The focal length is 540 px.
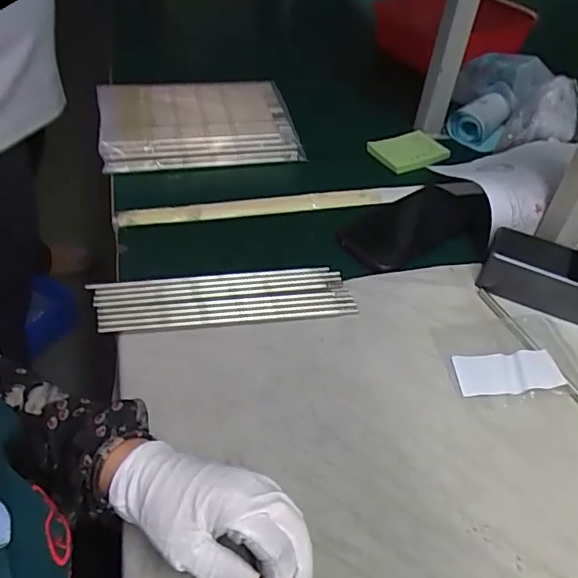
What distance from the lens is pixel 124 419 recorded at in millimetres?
380

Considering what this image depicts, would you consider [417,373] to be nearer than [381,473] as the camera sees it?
No

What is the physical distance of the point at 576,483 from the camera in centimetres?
41.3

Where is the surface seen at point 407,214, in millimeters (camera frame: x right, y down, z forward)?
(145, -91, 657)

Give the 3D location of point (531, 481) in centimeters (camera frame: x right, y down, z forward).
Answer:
(18.6, 14.7, 41.2)

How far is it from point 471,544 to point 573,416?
0.155 m

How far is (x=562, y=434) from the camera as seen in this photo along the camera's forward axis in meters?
0.442

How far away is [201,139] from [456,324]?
16.26 inches

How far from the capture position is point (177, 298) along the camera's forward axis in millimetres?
523

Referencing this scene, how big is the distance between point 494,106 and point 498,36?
0.596 feet

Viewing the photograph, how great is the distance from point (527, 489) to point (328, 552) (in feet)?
0.529

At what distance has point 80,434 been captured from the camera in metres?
0.357

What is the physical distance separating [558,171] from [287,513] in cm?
45.7

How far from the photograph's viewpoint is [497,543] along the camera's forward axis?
0.377 metres

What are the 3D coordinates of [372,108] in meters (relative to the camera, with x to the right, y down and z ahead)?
(0.166, -0.360, 1.070)

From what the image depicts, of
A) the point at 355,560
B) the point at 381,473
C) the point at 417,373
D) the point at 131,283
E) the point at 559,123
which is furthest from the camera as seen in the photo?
the point at 559,123

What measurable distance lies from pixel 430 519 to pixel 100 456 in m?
0.234

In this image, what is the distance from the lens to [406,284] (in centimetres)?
55.7

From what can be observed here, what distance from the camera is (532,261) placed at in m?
0.529

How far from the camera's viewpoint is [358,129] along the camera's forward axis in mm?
1114

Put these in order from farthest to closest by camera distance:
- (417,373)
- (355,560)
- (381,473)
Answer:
(417,373)
(381,473)
(355,560)

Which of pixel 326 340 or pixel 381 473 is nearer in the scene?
pixel 381 473
